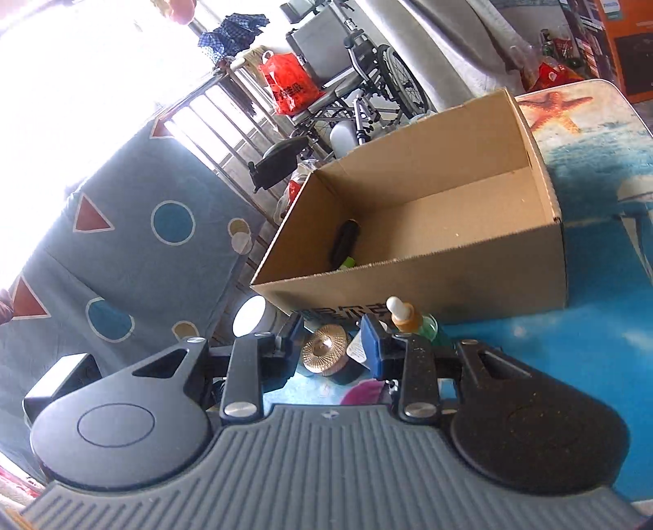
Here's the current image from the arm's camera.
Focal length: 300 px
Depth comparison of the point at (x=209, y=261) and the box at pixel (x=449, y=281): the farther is the point at (x=209, y=261).
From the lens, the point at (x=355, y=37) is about 1241 mm away.
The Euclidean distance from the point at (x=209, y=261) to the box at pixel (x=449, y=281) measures 1394 mm.
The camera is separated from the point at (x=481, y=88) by 1079 mm.
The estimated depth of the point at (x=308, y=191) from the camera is 457 mm.
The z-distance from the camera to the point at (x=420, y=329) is 238 mm.
